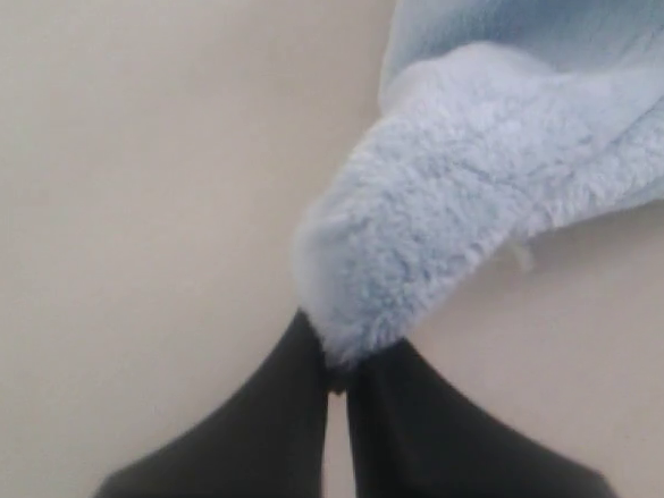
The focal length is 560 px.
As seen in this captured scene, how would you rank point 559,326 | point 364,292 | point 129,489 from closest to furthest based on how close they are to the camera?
1. point 129,489
2. point 364,292
3. point 559,326

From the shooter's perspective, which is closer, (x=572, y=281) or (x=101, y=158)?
(x=572, y=281)

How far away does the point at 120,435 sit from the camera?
20.9 cm

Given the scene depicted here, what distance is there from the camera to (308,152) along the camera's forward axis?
215 mm

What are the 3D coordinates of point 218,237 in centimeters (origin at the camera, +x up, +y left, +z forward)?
(0.4, 4.4, 21.6)

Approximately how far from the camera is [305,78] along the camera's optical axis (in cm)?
22.1

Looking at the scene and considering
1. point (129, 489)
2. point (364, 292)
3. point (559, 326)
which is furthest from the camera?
point (559, 326)

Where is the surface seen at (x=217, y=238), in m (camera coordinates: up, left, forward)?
(0.004, 0.044, 0.215)

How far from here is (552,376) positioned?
0.198 metres

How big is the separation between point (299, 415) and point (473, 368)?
14.0cm

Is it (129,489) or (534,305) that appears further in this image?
(534,305)

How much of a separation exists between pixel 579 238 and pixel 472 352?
0.057 metres

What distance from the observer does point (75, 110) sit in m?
0.229

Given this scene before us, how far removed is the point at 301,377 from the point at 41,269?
0.571 ft

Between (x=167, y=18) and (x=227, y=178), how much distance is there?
0.075m

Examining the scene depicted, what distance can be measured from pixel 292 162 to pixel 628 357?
13.9 cm

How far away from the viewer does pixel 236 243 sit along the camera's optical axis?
21.4cm

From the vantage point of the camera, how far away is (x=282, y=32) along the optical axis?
225mm

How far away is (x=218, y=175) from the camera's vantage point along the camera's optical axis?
0.718ft

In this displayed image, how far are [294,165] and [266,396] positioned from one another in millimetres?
147

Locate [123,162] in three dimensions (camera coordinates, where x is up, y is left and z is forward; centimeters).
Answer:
(3.5, 8.3, 22.4)

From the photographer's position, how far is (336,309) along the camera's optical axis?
111 mm
